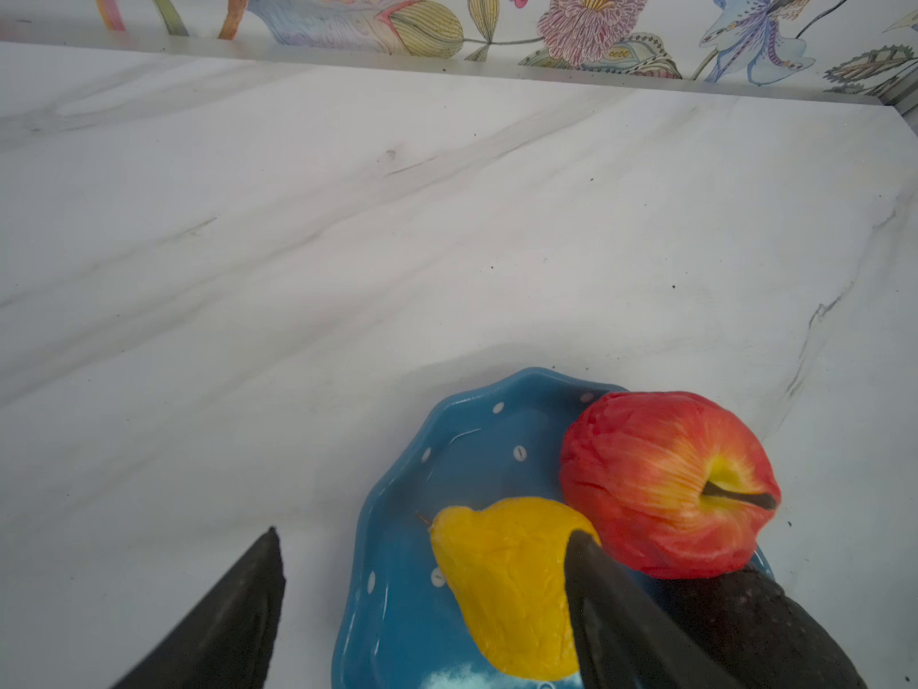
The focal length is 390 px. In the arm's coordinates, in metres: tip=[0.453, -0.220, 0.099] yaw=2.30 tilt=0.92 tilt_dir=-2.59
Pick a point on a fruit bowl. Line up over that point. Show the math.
Fruit bowl: pixel (482, 453)
Spot straight below the gripper: (388, 542)
Gap right in the picture ≈ 0.044 m
Gap up in the picture ≈ 0.036 m
Picture right, in the arm's axes = (cos(yaw), sin(yaw)) = (cos(2.30), sin(2.30)) = (-0.666, 0.746)
Picture up, in the arm's axes = (-sin(yaw), cos(yaw)) = (-0.746, -0.666)
Move = gap right · picture right + gap up · picture up = 0.044 · (-0.666, 0.746) + 0.036 · (-0.746, -0.666) = (-0.056, 0.009) m
New position = tip + move = (0.453, -0.220) + (-0.056, 0.009) = (0.397, -0.211) m
Length of the move = √((-0.056)² + 0.009²) = 0.057 m
Lined up to begin with (within 0.02 m)? 0.057 ≥ 0.02, so no
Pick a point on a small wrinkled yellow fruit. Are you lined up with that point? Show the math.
Small wrinkled yellow fruit: pixel (501, 546)
Spot straight below the gripper: (388, 542)
Gap right in the picture ≈ 0.031 m
Gap up in the picture ≈ 0.000 m
Picture right, in the arm's axes = (cos(yaw), sin(yaw)) = (cos(2.30), sin(2.30)) = (-0.666, 0.746)
Picture up, in the arm's axes = (-sin(yaw), cos(yaw)) = (-0.746, -0.666)
Move = gap right · picture right + gap up · picture up = 0.031 · (-0.666, 0.746) + 0.000 · (-0.746, -0.666) = (-0.021, 0.023) m
New position = tip + move = (0.453, -0.220) + (-0.021, 0.023) = (0.432, -0.197) m
Length of the move = √((-0.021)² + 0.023²) = 0.031 m
Lined up (within 0.02 m)? 0.031 ≥ 0.02, so no
